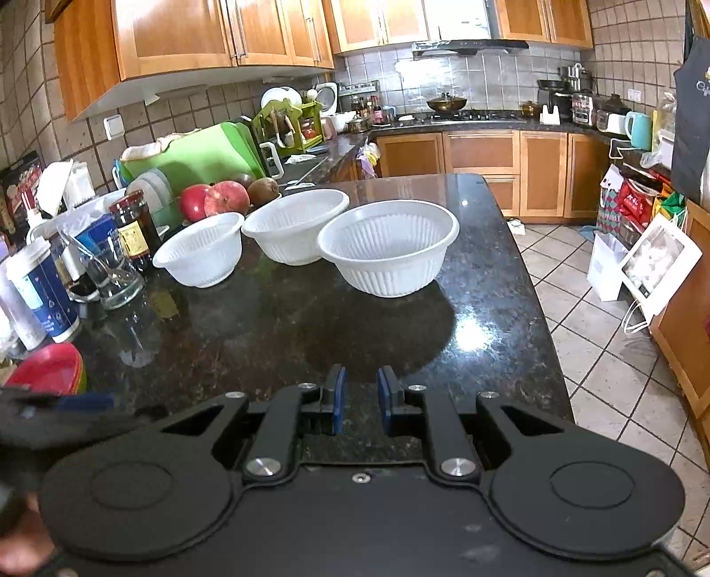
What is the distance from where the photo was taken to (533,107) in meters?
2.230

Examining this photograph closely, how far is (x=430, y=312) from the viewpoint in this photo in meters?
0.273

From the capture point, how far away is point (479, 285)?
0.962 feet

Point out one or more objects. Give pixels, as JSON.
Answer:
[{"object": "red plate", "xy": [47, 369]}]

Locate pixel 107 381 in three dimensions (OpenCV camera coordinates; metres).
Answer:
(-0.266, 0.092, 0.259)

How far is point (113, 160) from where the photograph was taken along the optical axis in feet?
2.853

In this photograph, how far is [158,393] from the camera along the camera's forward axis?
0.783ft

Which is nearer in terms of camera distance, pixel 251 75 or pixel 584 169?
pixel 251 75

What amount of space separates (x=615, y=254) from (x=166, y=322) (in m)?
2.002

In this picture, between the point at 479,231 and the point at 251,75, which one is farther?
the point at 251,75

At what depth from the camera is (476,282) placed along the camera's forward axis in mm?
297

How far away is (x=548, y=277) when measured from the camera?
187.0 centimetres

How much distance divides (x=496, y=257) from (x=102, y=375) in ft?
1.456

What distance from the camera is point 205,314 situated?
1.077ft

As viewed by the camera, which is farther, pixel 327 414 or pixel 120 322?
pixel 120 322

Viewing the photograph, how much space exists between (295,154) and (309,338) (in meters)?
1.781

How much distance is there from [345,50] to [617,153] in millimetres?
2118

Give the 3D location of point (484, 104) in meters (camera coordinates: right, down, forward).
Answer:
(1.067, -1.664, 2.462)
